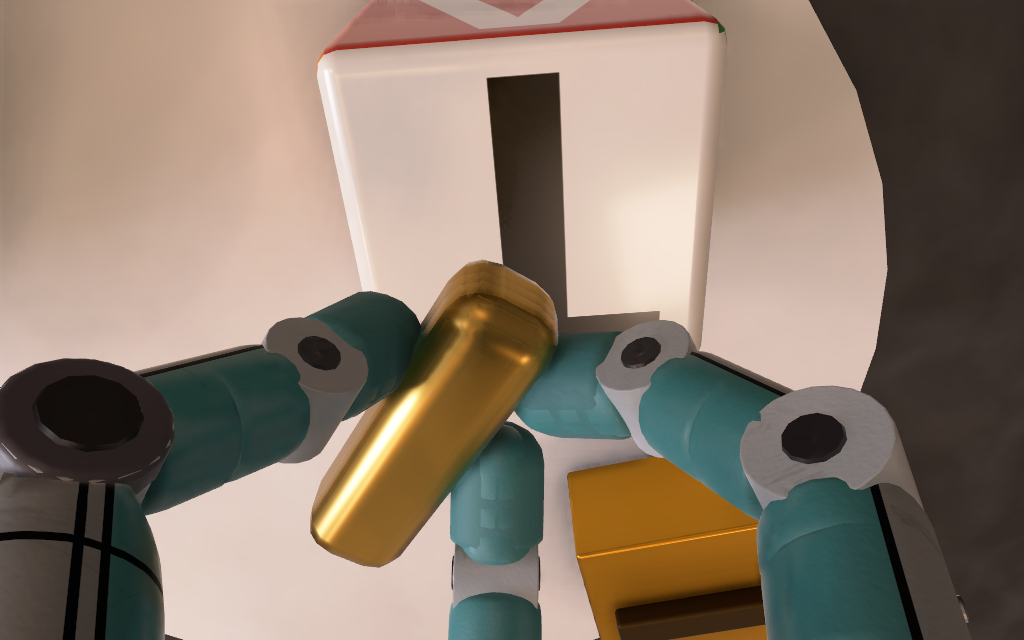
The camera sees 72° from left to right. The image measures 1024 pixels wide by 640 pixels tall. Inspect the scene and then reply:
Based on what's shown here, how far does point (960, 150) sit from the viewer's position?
0.839 feet

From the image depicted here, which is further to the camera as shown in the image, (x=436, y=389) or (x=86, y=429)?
(x=436, y=389)

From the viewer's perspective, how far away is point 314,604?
38.8cm

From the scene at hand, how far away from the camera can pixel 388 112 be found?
6.12 inches

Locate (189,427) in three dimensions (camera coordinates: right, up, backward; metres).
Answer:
(-0.032, -0.011, -0.071)

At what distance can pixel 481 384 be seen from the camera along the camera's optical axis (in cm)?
10.0

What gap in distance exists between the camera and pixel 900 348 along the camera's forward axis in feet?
0.992

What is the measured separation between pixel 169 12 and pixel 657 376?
0.706 ft

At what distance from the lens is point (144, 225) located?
26.6 cm

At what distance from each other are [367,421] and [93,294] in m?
0.224

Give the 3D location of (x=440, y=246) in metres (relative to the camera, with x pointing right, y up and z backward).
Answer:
(-0.017, 0.018, -0.173)

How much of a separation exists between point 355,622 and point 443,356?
1.148 feet

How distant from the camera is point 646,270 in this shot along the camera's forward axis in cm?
17.8

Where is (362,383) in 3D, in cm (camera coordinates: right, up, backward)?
(-1.9, -0.8, -9.0)

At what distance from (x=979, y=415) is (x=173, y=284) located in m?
0.353

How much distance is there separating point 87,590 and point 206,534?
33.9 cm

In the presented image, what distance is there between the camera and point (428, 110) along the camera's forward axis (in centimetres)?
15.5

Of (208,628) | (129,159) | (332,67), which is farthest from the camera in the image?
(208,628)

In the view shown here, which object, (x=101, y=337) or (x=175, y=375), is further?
(x=101, y=337)

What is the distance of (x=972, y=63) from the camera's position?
23.9 cm

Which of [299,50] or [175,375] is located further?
[299,50]

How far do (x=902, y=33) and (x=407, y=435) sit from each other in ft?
0.731

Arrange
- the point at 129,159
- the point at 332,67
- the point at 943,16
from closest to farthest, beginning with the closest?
the point at 332,67 < the point at 943,16 < the point at 129,159
